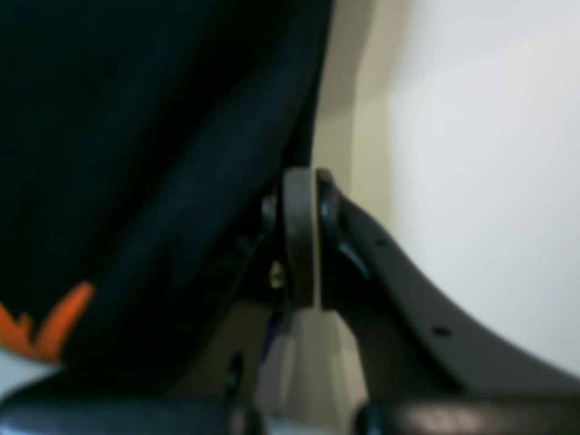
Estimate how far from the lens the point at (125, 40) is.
13.8 cm.
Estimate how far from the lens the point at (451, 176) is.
11.7 cm.
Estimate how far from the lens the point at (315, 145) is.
12.8 cm.
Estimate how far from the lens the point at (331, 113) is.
12.8 cm.
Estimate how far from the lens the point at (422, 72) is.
12.2 cm.
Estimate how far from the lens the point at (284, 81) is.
12.1 cm.
